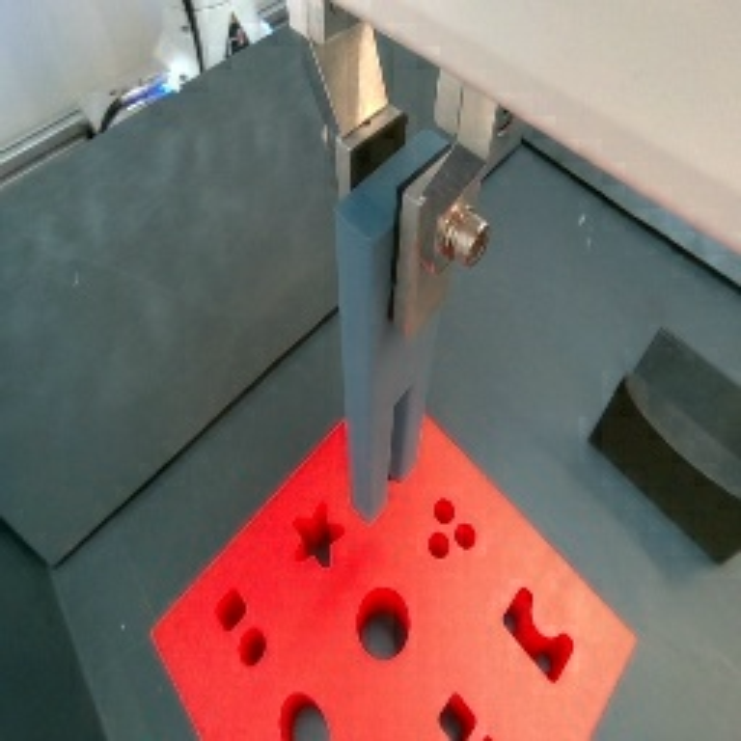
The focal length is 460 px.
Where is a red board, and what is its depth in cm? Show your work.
Location: (293, 664)
Edges: (195, 580), (583, 580)
Span in the image = 583 - 195 = 388 px
Real span ≈ 27.0 cm
Distance = focal length · real span / span in the image = 460 · 27.0 / 388 = 32.0 cm
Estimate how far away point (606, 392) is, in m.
0.43
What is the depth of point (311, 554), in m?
0.36
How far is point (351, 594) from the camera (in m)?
0.31
